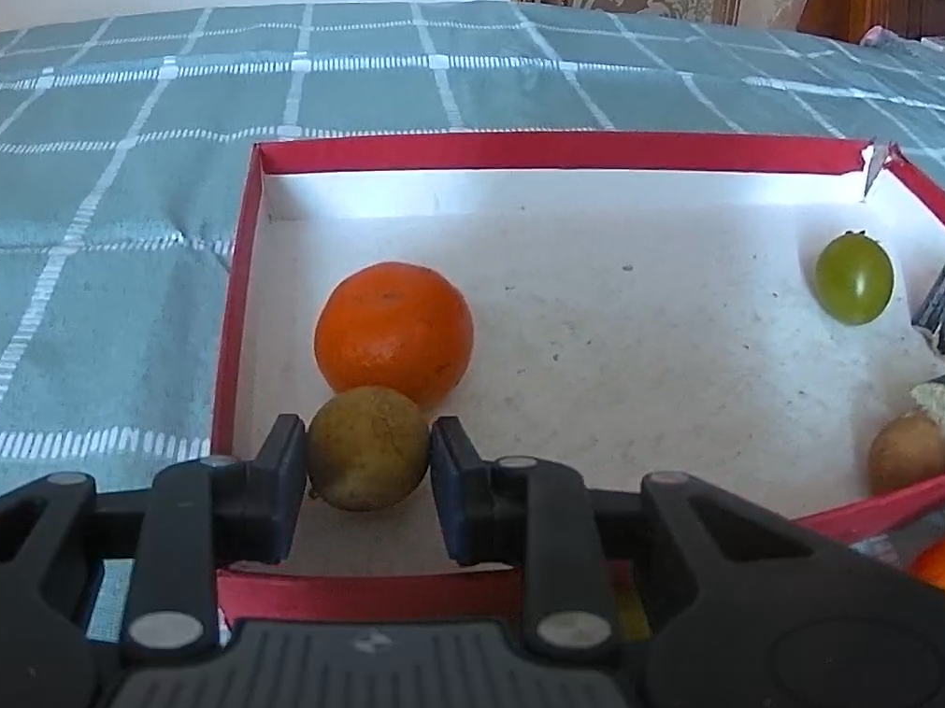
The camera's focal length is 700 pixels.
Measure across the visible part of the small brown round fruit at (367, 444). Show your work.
Physical size ~ 2.7 cm
Edges: (367, 387), (367, 510)
Size in the image = 510 - 387 = 123 px
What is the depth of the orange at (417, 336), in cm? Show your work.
Physical size ~ 4.2 cm
Edges: (318, 316), (471, 347)
Size in the image = sqrt((471 - 318)**2 + (347 - 316)**2) = 156 px
Distance from the camera = focal length * physical size / size in the image = 700 * 4.2 / 156 = 18.8 cm
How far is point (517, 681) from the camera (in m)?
0.053
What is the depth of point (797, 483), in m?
0.169
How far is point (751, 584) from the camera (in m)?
0.062
